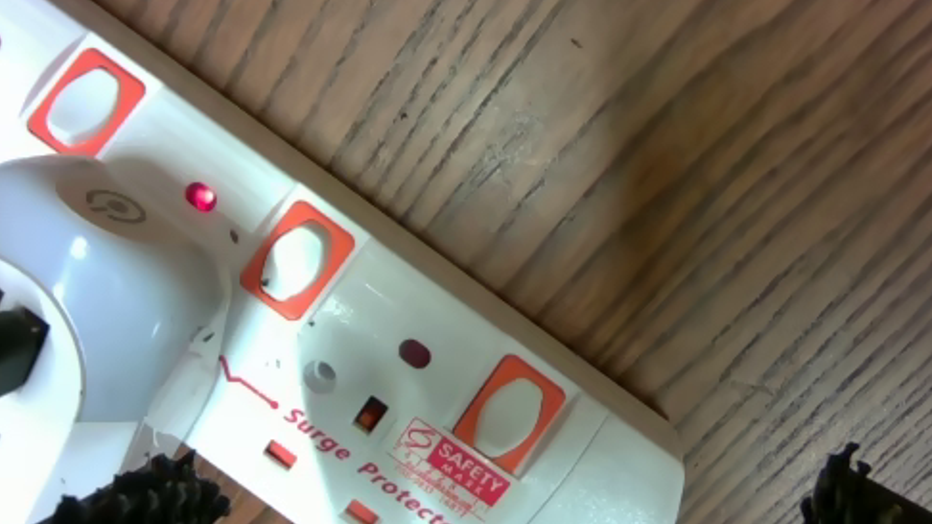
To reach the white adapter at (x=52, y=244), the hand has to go left.
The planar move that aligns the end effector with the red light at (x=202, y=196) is 2.5 inches to the left and 1.2 inches up.
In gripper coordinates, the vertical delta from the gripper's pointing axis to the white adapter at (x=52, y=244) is 1.3 inches up.
